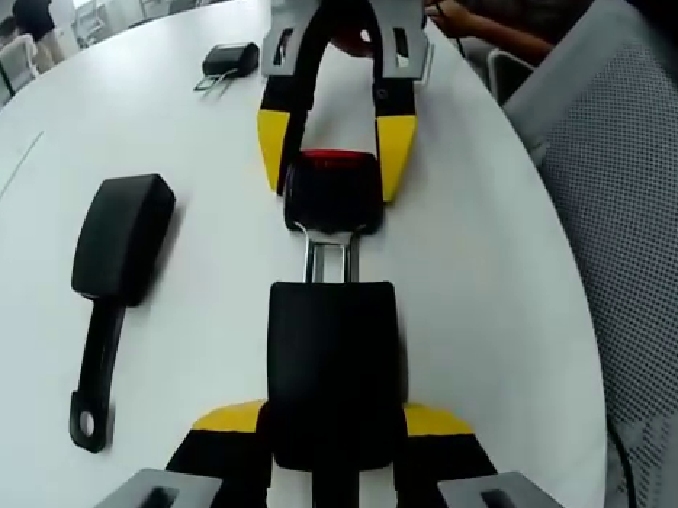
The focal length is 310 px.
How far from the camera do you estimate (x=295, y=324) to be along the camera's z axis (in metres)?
0.105

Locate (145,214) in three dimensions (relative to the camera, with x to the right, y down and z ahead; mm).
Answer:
(-103, -22, 139)

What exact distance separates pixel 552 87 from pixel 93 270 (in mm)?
360

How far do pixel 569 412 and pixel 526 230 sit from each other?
0.374 feet

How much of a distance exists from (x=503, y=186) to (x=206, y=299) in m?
0.196

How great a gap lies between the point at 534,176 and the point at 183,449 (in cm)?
25.8

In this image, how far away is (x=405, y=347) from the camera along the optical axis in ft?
0.436

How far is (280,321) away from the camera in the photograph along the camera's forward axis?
106 millimetres

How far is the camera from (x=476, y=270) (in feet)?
0.502

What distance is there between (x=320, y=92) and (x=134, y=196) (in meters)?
0.171

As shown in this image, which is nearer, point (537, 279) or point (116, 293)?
point (116, 293)

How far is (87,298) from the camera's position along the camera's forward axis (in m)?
0.129

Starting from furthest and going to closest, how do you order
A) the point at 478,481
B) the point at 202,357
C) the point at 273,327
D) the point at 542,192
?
the point at 542,192 > the point at 202,357 > the point at 273,327 > the point at 478,481

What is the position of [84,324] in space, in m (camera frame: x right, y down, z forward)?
(-0.147, 0.041, 0.129)

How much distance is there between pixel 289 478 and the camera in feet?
0.335

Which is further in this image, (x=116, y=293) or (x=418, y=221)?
(x=418, y=221)

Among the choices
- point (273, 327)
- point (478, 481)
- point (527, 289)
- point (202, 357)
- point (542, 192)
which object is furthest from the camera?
point (542, 192)

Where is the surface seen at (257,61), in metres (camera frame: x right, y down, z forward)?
(-0.081, -0.197, 0.260)

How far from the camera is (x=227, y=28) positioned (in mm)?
342

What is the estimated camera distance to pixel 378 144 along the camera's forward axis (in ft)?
0.509

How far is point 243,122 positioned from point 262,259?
0.123 metres

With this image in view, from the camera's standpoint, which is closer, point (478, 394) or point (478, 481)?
point (478, 481)

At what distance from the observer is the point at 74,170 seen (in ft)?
0.633
